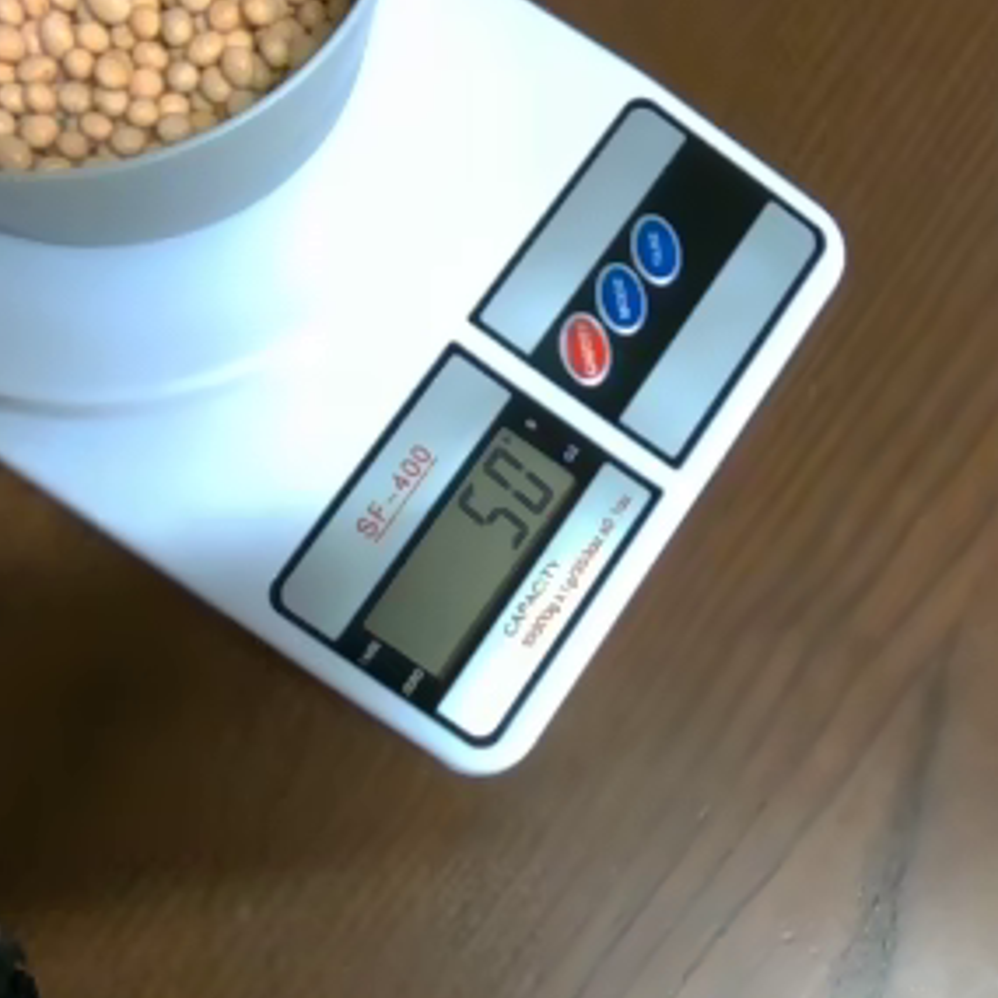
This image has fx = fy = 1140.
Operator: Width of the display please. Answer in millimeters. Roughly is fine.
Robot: 19 millimeters
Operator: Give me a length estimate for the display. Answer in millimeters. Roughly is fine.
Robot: 51 millimeters
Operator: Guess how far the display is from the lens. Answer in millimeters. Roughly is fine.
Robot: 237 millimeters
